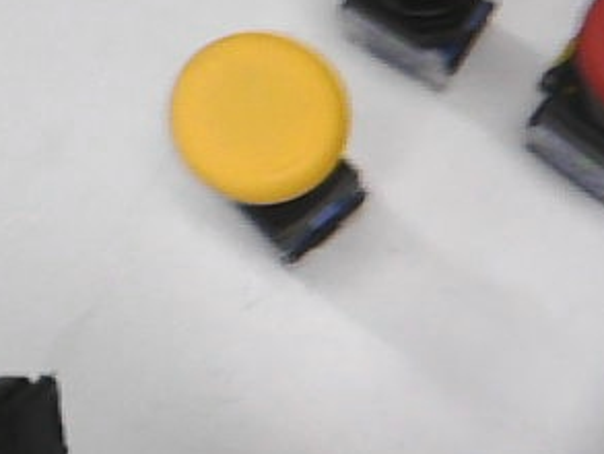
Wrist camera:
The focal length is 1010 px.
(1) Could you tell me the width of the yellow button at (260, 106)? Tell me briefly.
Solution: The width across the yellow button at (260, 106) works out to 0.037 meters.
